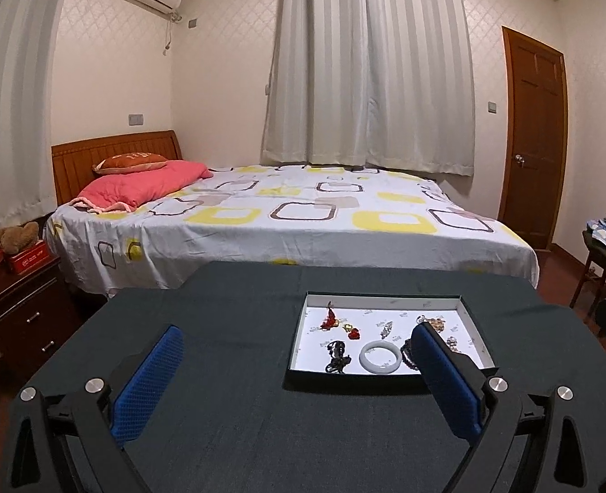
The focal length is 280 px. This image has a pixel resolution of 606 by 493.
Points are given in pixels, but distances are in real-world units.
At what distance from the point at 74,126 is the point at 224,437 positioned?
1.800 metres

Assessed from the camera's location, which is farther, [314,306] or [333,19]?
[333,19]

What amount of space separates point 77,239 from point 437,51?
2.576m

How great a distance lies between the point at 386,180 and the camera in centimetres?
164.0

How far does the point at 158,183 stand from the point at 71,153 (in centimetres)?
61.2

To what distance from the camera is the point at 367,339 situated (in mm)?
461

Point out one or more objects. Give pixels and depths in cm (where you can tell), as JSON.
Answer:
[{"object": "white floor", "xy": [403, 318], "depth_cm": 51.0}, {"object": "nightstand", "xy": [23, 305]}, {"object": "white bangle", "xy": [380, 355]}, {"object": "red tassel charm", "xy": [330, 321], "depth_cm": 51.1}, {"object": "dark table", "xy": [253, 408], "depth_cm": 33.0}, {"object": "bed", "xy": [298, 224], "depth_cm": 85.2}]

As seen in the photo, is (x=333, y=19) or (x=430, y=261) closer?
(x=430, y=261)

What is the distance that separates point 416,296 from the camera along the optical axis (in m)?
0.526

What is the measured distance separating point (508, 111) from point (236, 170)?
2.367 metres

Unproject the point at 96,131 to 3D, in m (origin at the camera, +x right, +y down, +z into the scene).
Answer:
(-1.334, -0.751, 1.317)

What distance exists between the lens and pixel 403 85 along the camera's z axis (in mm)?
1710

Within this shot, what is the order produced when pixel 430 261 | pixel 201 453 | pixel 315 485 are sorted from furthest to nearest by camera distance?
1. pixel 430 261
2. pixel 201 453
3. pixel 315 485

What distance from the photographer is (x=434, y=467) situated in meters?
0.227

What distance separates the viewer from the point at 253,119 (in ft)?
6.767

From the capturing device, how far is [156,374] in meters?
0.085

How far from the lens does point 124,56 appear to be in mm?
1344

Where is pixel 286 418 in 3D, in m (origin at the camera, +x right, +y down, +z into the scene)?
(-0.021, 0.227, 0.317)
